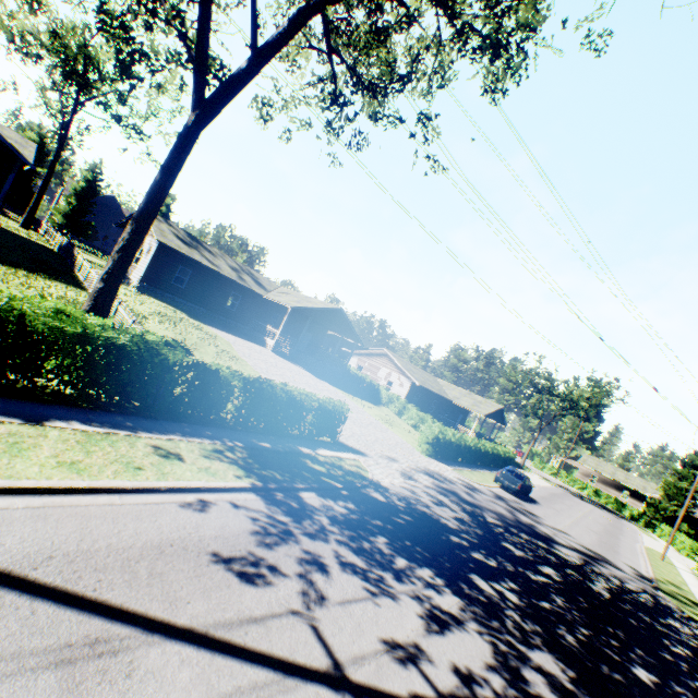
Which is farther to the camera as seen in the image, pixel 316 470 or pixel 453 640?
pixel 316 470

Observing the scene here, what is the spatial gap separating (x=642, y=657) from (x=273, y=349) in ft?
89.0

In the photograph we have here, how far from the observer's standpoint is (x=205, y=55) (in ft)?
32.4

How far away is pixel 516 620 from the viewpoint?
8.29 m

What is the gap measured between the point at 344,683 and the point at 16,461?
6004 millimetres

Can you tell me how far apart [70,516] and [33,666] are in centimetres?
232

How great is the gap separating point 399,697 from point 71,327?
9392mm

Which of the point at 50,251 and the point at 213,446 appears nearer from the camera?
the point at 213,446

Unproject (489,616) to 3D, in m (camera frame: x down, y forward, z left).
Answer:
(6.04, 7.88, -3.16)

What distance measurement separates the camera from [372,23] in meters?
11.8

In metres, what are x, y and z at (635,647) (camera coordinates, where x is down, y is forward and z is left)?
(8.37, 9.79, -8.03)

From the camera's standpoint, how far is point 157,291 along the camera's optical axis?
2755 centimetres

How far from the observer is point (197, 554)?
18.6 feet

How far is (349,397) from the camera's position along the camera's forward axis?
3067 cm

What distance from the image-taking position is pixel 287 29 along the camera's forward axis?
10102 millimetres

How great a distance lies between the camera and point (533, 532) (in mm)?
17156

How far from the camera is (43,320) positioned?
7.50 metres

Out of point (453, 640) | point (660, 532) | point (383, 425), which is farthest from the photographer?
point (660, 532)

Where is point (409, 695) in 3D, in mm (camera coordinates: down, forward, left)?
(4883, 4922, -854)

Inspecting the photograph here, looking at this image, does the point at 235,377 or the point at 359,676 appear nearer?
the point at 359,676

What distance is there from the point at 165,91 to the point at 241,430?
3933 cm

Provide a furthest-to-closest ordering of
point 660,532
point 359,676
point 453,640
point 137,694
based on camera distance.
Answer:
point 660,532, point 453,640, point 359,676, point 137,694

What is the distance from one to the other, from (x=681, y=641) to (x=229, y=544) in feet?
52.1
